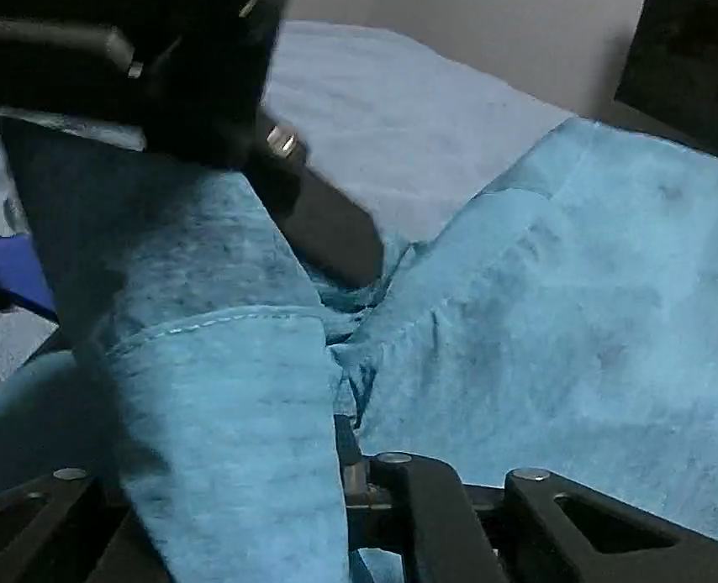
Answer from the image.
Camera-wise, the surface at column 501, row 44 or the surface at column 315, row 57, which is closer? The surface at column 315, row 57.
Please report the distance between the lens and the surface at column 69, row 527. 73mm.
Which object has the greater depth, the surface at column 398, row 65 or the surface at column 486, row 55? The surface at column 486, row 55.
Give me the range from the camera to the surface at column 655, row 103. 1557mm.
